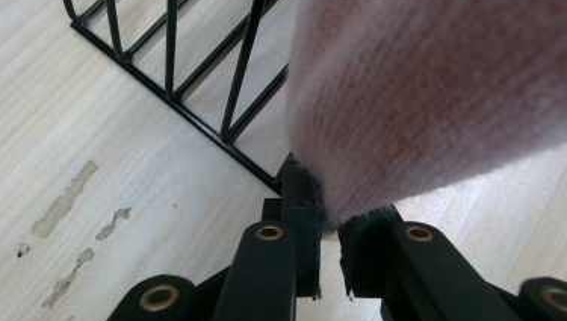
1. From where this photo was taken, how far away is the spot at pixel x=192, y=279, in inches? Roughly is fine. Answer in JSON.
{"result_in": 6}
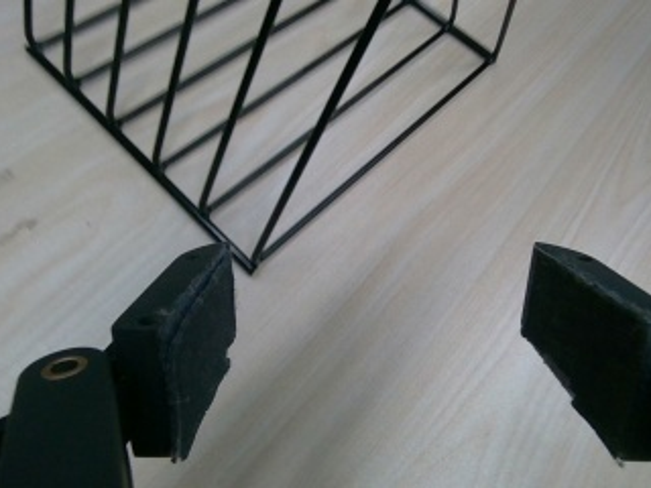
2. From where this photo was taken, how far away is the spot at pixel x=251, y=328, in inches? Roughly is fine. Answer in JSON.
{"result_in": 7}
